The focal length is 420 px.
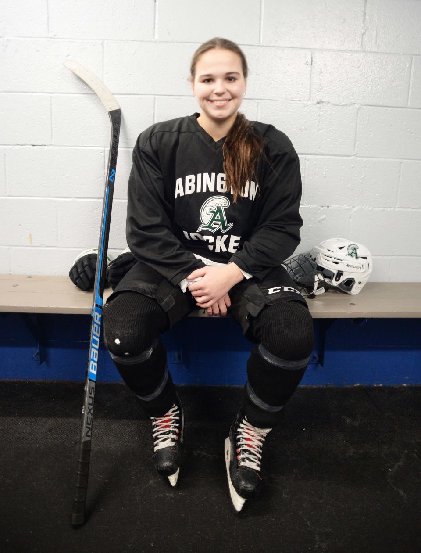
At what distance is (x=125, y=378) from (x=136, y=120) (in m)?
1.04

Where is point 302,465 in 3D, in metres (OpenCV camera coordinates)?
(0.30, 0.62, 1.37)

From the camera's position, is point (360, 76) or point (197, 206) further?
point (360, 76)

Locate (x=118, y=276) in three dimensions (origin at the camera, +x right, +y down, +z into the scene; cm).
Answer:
(-33, 0, 150)

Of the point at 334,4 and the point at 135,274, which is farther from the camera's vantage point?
the point at 334,4

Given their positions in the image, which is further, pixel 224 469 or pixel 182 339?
pixel 182 339

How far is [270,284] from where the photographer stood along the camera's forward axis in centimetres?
134

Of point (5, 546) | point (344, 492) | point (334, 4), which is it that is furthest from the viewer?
point (334, 4)

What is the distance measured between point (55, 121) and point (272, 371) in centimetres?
130

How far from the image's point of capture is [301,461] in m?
1.39

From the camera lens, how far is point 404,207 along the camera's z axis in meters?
1.82

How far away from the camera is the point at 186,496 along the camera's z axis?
1.22 m

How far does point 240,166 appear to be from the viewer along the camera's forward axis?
1.36 meters

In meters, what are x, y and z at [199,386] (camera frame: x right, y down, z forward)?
(-0.05, 0.48, 1.83)

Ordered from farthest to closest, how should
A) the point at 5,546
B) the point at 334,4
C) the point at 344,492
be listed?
the point at 334,4 → the point at 344,492 → the point at 5,546

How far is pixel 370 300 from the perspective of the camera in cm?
164

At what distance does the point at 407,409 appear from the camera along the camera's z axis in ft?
5.53

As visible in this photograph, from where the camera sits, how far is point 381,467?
1.36 meters

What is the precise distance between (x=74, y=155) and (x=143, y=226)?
0.61m

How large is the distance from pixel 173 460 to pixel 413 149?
1535mm

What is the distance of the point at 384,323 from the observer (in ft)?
5.97

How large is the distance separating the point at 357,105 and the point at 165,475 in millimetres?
1553

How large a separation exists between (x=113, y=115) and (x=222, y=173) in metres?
0.53
